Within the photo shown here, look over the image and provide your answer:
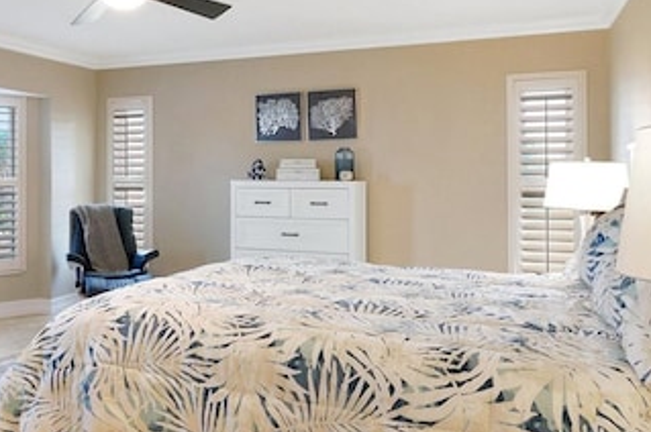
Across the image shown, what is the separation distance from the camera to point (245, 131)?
5.62m

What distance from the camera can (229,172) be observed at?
5.70 metres

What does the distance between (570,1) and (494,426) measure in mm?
3581

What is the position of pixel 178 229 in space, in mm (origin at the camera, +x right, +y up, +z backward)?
(-1471, -132, -5872)

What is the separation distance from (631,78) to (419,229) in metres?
1.91

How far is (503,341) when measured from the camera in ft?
6.48

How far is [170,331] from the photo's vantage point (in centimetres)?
201

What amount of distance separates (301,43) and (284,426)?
413 cm

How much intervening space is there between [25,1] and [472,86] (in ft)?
11.3

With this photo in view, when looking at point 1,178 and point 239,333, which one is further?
point 1,178

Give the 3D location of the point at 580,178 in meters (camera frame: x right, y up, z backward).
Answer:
(1.31, 0.21, -3.55)

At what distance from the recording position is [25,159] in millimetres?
5434

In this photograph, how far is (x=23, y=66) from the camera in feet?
16.5

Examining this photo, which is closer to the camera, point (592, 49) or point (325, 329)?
point (325, 329)

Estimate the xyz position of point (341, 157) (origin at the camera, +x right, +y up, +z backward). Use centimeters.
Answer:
(11, 50, -528)

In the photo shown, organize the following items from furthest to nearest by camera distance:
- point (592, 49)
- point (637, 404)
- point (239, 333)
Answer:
1. point (592, 49)
2. point (239, 333)
3. point (637, 404)

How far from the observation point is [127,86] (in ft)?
19.4

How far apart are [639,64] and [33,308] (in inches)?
203

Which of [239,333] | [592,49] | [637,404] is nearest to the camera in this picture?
[637,404]

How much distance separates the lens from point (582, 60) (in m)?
4.95

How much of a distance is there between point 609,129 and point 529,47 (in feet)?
2.73

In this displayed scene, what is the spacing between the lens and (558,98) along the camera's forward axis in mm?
5021
